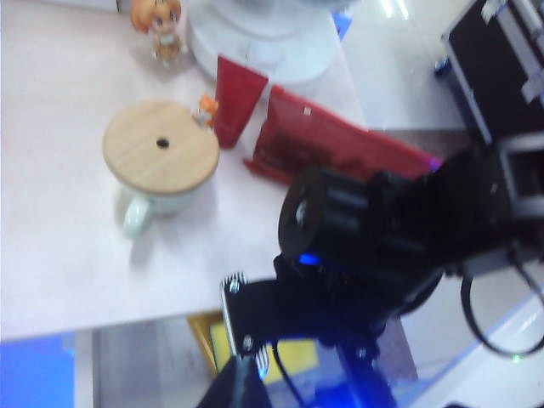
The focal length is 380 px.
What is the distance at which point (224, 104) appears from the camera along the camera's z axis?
1.366 ft

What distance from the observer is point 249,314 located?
27.0 cm

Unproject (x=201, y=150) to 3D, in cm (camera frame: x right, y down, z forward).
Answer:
(-7.5, -5.2, 37.1)

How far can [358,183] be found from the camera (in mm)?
226

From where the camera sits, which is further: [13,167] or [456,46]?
[456,46]

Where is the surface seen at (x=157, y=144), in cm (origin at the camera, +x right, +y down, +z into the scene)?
(-11.4, -5.6, 36.2)

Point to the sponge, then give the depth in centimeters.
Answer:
(293, 358), 41.1 centimeters

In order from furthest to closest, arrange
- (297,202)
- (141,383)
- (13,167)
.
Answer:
(141,383)
(13,167)
(297,202)

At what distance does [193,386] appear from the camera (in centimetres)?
50.3

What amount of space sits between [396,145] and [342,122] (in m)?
0.07

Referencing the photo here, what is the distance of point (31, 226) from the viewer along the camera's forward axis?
0.38 metres

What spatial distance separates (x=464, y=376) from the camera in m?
0.44

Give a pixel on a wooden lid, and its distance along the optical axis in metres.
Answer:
(162, 162), 0.355 metres

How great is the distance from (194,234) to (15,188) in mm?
180

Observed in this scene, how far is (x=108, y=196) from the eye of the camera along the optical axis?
410mm

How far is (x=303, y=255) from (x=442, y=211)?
8.4cm

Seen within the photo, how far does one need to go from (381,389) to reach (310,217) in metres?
0.14

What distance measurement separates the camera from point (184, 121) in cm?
38.0

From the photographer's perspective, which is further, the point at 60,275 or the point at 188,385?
the point at 188,385
